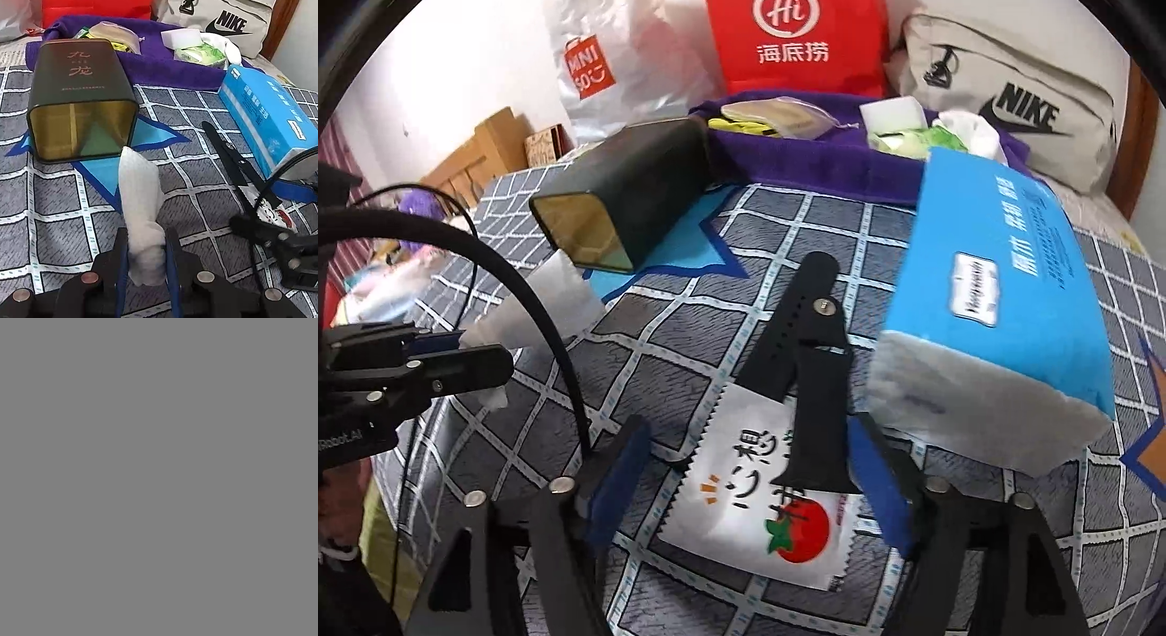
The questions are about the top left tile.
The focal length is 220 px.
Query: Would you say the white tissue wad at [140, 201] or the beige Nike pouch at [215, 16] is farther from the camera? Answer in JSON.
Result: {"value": "beige Nike pouch"}
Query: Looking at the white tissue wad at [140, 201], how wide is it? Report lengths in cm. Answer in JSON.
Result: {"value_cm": 2.0}
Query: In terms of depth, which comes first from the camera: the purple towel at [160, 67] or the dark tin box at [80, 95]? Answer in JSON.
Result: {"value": "dark tin box"}
